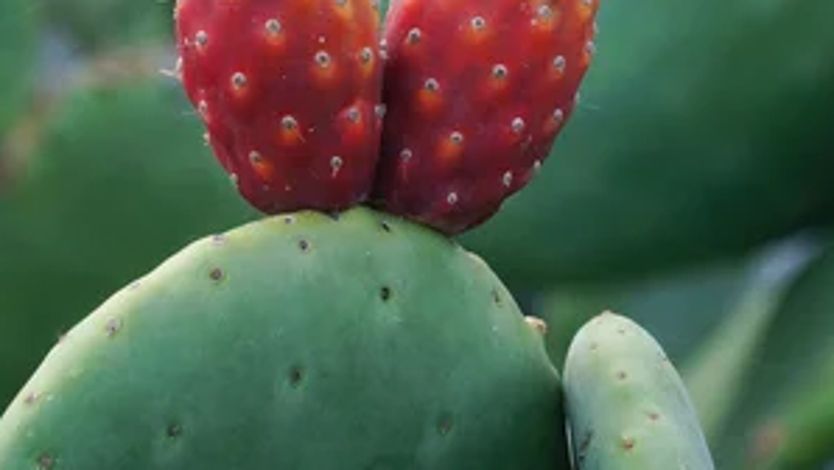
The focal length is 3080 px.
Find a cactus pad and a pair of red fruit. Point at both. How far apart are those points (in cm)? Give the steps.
Cactus pad: at (300, 415), depth ≈ 64.2 cm
Pair of red fruit: at (390, 76), depth ≈ 67.7 cm
Difference in the image plane ≈ 7.0 cm
Depth difference = 67.7 - 64.2 = 3.5 cm
Total distance = √(difference in the image plane² + depth difference²) = √(7.0² + 3.5²) = 7.8 cm
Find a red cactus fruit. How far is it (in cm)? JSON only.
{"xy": [482, 60], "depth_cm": 66.2}
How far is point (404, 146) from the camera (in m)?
0.67
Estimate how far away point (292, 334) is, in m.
0.64
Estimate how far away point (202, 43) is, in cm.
64.8
